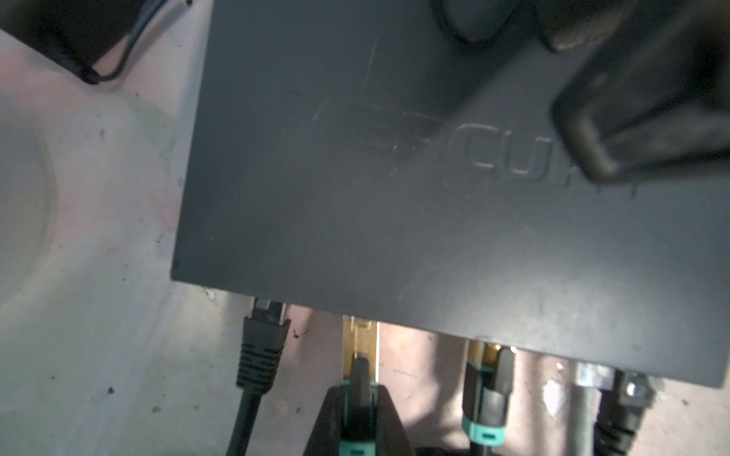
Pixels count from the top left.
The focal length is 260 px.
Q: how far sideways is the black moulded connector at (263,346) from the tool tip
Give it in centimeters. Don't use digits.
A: left by three centimetres
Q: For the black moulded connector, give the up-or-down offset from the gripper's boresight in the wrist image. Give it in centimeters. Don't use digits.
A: up by two centimetres
